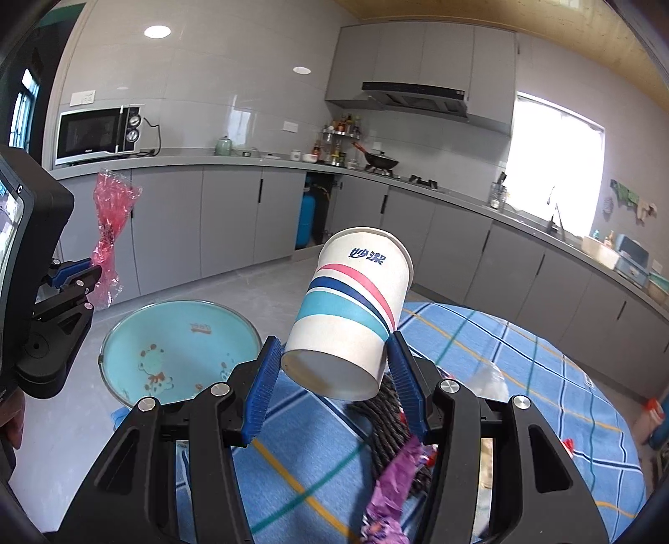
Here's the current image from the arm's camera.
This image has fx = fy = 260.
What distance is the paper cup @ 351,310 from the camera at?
0.116 metres
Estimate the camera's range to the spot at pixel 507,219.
1.369 metres
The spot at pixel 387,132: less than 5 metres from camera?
yep
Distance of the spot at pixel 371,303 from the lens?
0.121 metres
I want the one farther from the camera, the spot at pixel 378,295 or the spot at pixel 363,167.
the spot at pixel 363,167
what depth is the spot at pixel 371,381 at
0.105 metres
